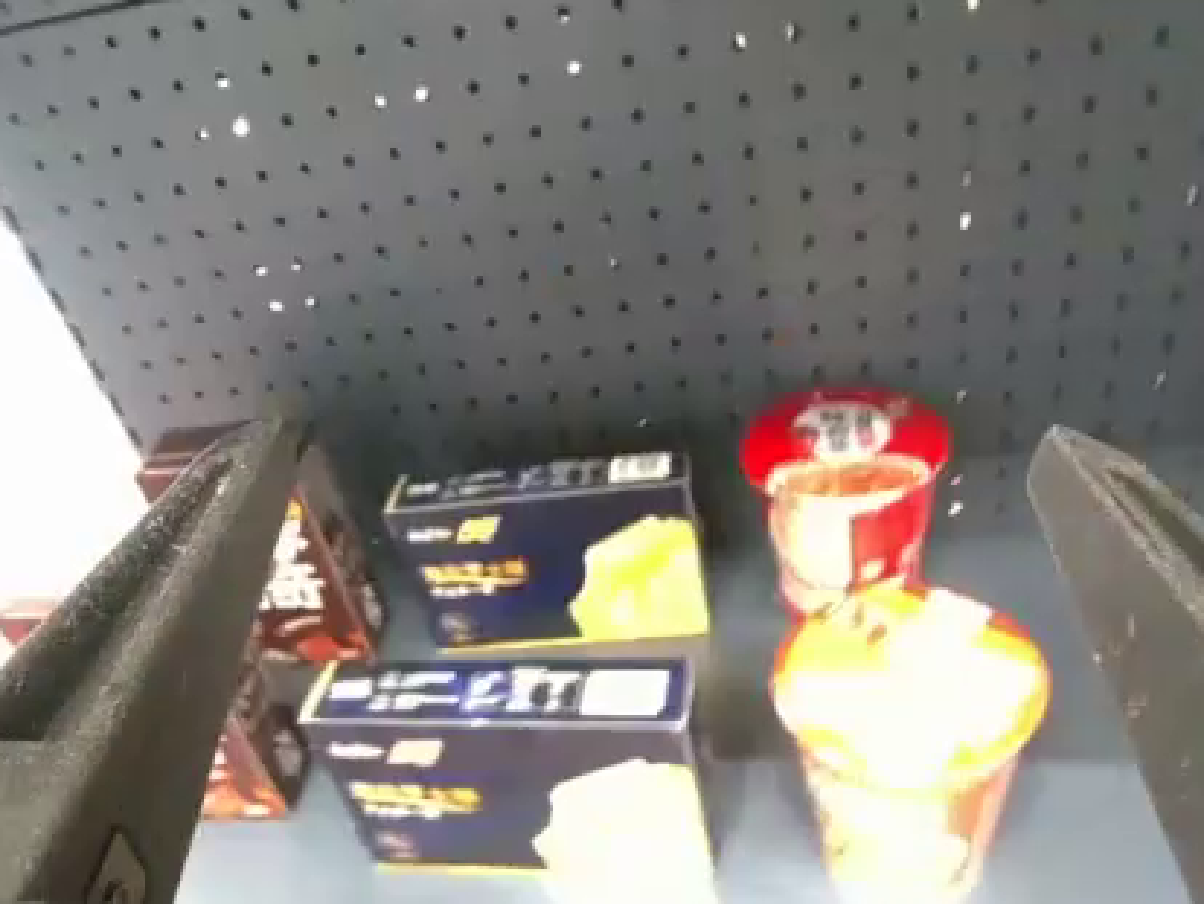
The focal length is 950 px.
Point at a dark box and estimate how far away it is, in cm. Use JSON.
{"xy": [551, 556], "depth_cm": 49.8}
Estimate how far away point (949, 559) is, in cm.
53.8
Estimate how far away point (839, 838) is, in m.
0.364
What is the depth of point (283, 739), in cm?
48.4
